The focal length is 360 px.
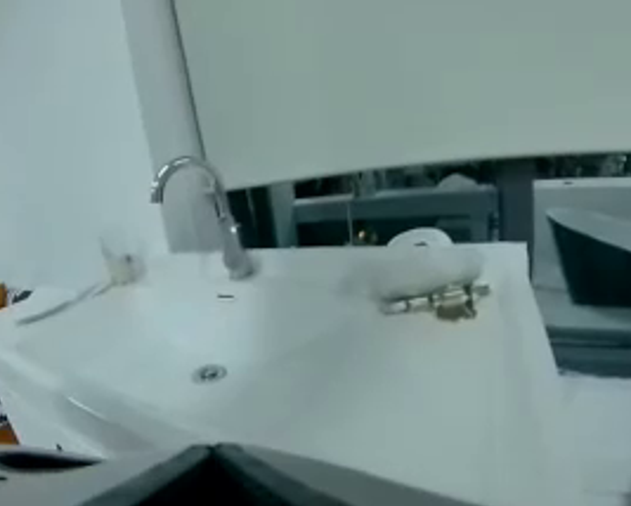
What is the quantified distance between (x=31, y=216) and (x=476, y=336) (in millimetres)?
1509

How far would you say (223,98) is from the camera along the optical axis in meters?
0.86

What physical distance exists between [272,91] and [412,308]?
60.0cm

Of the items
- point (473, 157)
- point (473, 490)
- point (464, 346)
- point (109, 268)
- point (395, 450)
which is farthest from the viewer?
point (109, 268)

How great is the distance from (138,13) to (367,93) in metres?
0.62

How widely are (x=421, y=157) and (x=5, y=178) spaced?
5.229 feet

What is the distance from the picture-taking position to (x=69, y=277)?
1108 mm

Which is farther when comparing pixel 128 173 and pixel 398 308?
pixel 128 173

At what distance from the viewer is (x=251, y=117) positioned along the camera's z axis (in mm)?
851

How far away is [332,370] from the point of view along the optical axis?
401 mm

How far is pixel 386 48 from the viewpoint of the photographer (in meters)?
0.69

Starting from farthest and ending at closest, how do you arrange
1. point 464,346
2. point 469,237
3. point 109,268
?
point 469,237
point 109,268
point 464,346

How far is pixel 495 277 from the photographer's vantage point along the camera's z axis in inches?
21.00

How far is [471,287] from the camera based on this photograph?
0.48m

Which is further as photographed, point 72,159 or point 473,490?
point 72,159

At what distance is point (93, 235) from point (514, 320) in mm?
1100

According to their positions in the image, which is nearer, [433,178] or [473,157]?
[473,157]

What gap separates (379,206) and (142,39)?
38.50 inches

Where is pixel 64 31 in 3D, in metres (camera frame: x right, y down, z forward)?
(-0.700, -0.683, 0.782)

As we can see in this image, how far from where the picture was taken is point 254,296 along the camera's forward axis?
63.6 centimetres

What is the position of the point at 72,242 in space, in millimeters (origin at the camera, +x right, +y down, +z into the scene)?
(-841, -43, 1044)

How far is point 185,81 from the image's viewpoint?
89.2cm

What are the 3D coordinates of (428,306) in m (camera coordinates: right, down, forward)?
(0.156, 0.071, 0.492)
